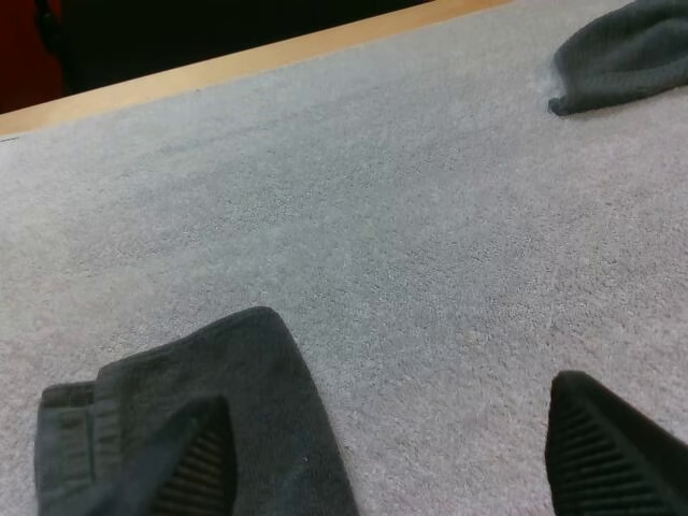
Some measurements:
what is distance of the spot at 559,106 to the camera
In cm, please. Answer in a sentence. The camera is separated from the spot at 559,106 by 48.2cm.
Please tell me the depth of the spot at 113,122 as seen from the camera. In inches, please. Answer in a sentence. The spot at 113,122 has a depth from the camera of 20.6in.
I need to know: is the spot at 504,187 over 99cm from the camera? No
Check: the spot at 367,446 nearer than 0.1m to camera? No
